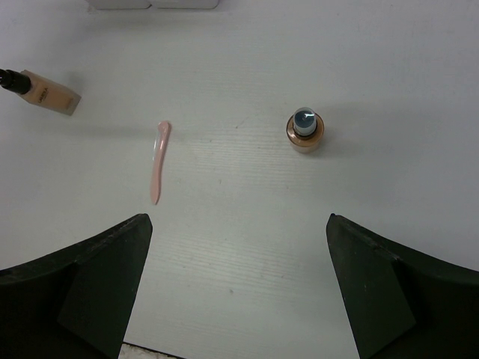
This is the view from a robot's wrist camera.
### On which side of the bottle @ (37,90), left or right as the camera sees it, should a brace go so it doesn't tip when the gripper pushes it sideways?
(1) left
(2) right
1

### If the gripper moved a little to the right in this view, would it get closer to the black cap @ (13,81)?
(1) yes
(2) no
2

